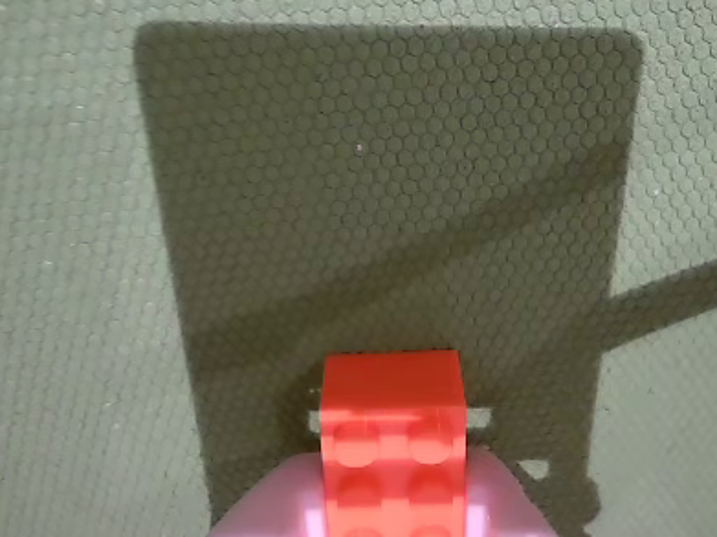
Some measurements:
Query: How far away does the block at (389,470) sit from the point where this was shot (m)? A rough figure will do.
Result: 0.09
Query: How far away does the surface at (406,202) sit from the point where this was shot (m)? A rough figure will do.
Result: 0.08
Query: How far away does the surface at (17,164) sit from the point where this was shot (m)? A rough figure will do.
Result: 0.08
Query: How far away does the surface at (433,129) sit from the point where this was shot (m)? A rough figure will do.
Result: 0.08
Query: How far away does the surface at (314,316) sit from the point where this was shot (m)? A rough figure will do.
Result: 0.09
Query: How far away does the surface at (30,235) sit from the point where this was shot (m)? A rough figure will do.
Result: 0.09
